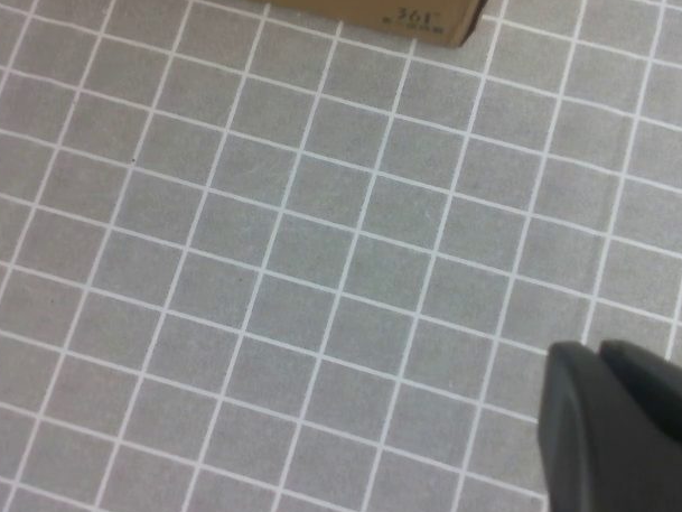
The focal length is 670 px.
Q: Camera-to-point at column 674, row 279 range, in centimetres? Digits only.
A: 40.5
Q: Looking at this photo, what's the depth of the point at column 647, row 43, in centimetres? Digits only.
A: 43.5
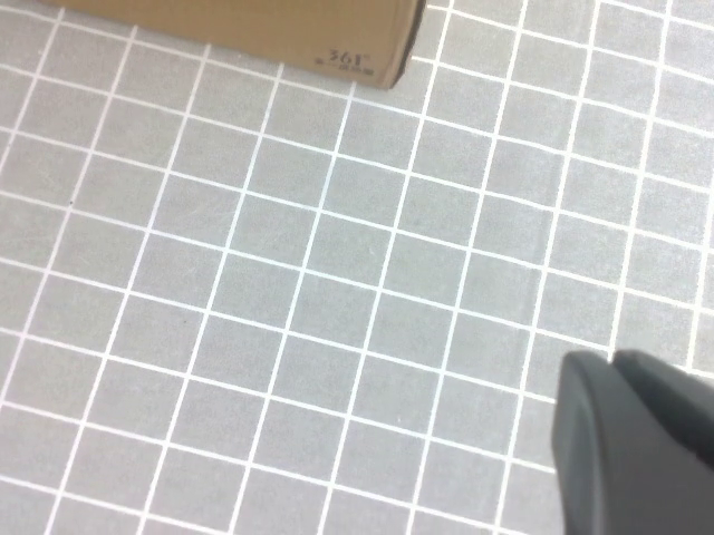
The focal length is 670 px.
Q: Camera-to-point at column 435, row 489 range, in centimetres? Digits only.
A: 38.7
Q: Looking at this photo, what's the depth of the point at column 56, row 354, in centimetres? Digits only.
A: 38.9
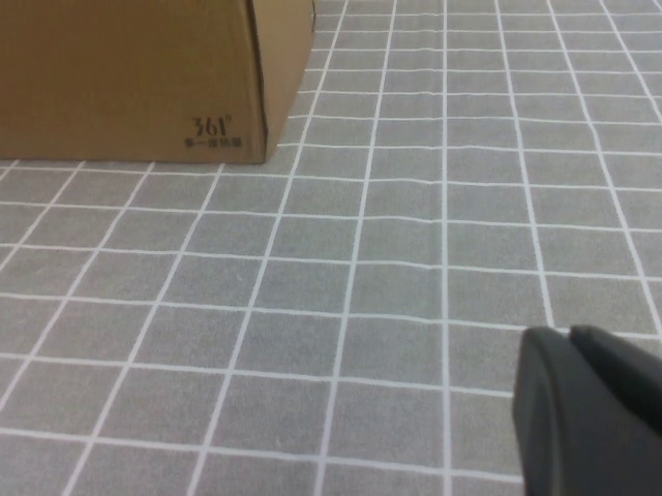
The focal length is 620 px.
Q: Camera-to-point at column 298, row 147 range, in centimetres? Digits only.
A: 42.8
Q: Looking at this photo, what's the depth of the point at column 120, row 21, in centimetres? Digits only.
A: 35.5
